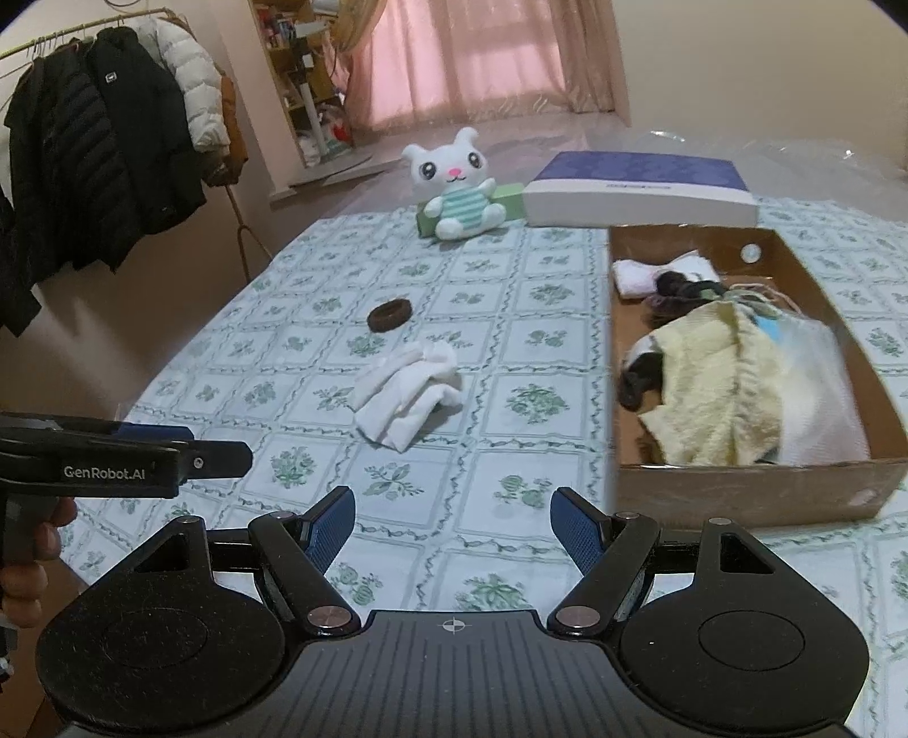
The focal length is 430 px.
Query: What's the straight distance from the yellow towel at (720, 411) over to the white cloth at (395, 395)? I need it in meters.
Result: 0.246 m
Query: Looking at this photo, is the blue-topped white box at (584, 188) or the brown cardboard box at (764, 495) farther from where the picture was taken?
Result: the blue-topped white box
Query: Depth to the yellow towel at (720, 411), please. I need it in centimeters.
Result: 23.9 cm
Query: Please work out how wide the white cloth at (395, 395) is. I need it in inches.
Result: 4.2 in
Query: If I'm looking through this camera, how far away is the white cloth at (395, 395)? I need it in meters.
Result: 0.346 m
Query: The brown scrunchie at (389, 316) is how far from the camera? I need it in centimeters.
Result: 48.9 cm
